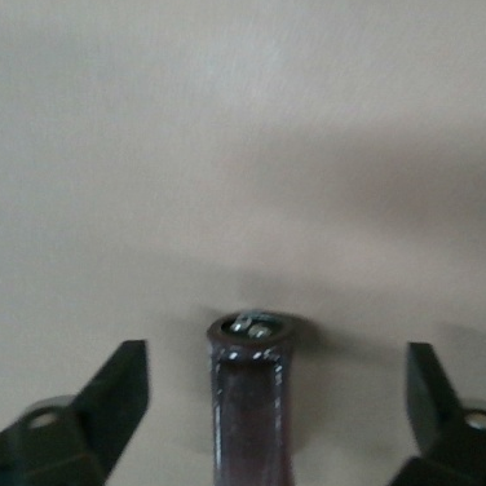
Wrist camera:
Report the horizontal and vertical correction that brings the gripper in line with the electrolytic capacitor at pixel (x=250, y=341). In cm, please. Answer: 0.8 centimetres to the left, 1.2 centimetres up
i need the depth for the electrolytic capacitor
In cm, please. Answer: 16.1 centimetres
